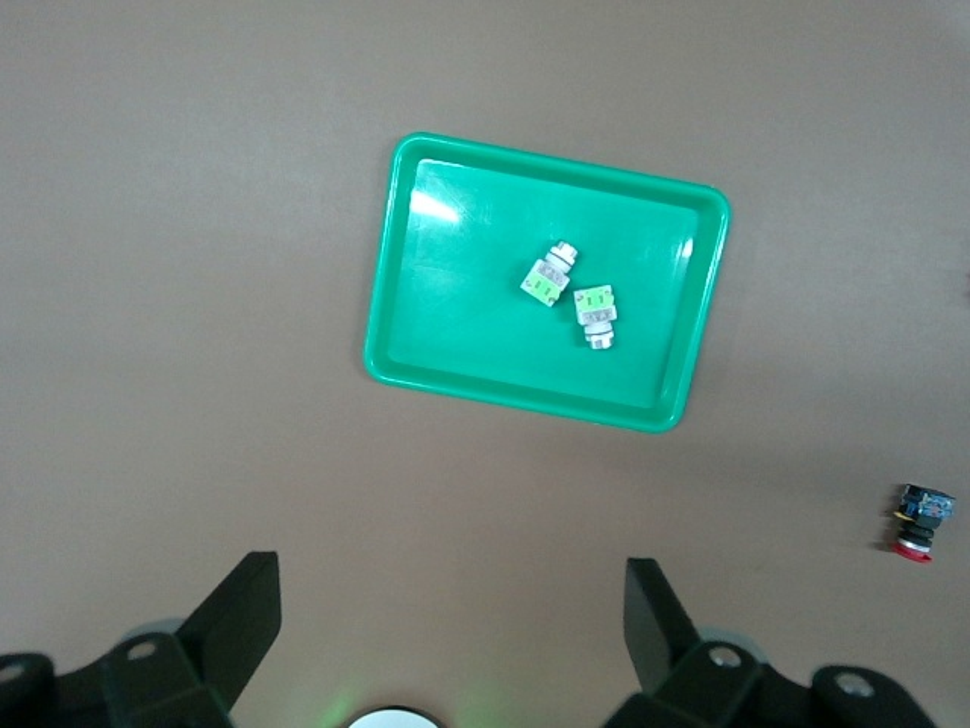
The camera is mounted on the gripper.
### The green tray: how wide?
About 336 millimetres.

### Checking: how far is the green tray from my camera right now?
About 601 millimetres.

